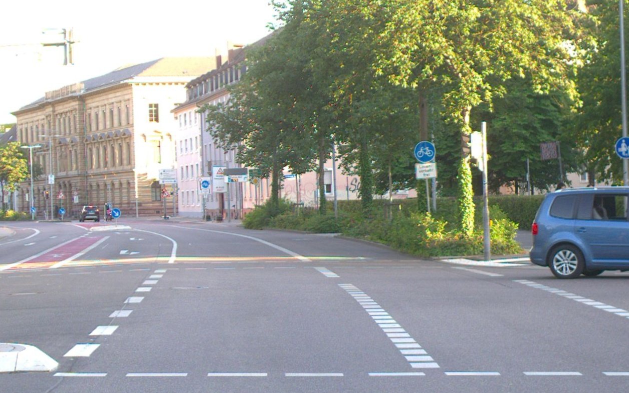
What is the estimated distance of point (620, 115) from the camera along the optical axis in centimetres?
5361

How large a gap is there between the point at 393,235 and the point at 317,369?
4215cm

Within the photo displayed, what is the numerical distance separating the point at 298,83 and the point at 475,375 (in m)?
52.2

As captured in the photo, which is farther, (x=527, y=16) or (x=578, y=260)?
(x=527, y=16)

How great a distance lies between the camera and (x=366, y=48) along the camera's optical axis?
4514 centimetres

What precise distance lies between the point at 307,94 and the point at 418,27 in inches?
1004

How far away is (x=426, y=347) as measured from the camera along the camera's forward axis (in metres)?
18.0

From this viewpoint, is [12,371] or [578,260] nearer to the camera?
[12,371]

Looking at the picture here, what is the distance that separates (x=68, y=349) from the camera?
17904 mm

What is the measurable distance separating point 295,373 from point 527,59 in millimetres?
27138

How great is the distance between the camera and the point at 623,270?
30297 mm

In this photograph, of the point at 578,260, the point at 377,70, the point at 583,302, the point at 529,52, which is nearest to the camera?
the point at 583,302

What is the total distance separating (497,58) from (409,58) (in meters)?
3.00

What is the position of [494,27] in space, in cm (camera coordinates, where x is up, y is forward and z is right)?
(425, 4361, 456)

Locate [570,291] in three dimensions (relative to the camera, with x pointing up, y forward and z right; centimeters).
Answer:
(-149, 2716, 404)

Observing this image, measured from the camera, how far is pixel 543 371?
51.2 ft

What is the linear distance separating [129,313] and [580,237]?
10.0 m

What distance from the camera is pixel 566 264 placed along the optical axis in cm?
3069

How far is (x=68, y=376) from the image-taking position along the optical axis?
15.0 meters

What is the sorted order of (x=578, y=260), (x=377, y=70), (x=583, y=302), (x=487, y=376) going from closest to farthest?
(x=487, y=376) < (x=583, y=302) < (x=578, y=260) < (x=377, y=70)

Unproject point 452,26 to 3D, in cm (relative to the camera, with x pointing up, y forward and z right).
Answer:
(423, 4317, 346)

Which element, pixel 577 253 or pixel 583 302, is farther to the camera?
pixel 577 253

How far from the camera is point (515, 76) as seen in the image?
153 feet
